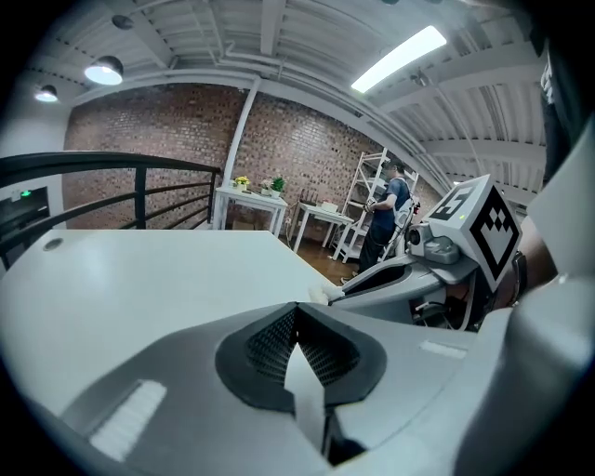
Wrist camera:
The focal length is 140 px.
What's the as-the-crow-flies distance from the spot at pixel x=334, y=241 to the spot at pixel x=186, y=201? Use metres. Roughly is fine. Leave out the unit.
2.56
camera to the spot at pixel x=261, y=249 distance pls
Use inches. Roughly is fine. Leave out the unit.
17
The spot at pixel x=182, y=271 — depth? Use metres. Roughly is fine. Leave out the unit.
0.23
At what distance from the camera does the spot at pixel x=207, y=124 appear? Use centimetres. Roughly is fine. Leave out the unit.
158
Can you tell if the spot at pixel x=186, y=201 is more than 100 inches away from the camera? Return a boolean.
false
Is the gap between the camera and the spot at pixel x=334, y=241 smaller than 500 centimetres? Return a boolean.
true
